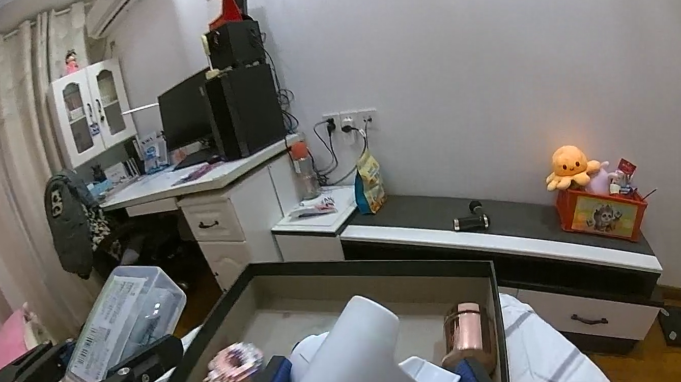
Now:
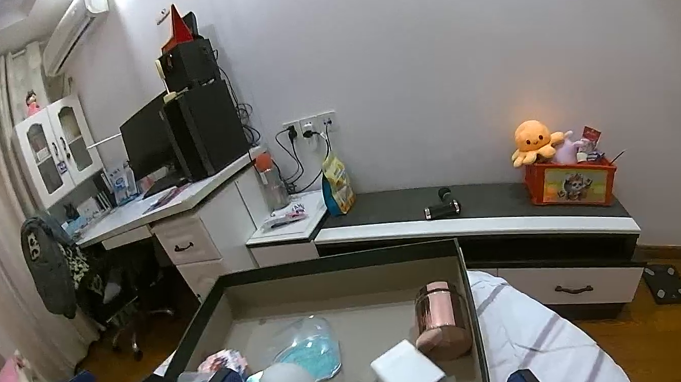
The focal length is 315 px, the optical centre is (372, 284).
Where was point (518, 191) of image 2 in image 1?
[548, 215]
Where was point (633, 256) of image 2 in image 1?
[652, 295]
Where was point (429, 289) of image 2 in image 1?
[461, 309]
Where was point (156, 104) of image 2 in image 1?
[197, 79]
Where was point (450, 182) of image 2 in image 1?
[482, 196]
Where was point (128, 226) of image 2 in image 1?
[154, 196]
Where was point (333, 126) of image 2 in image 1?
[372, 124]
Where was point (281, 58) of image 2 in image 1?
[329, 49]
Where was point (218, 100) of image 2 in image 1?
[261, 83]
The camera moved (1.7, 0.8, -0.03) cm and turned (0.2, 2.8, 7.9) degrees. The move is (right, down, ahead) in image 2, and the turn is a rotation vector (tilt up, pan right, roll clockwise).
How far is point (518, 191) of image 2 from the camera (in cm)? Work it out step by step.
Same point in image 1: (548, 215)
Lens distortion: too large to triangulate
Depth by eye ≈ 107.6 cm
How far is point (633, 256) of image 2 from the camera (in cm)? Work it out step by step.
Same point in image 1: (652, 295)
Lens distortion: too large to triangulate
Depth by eye ≈ 82.6 cm
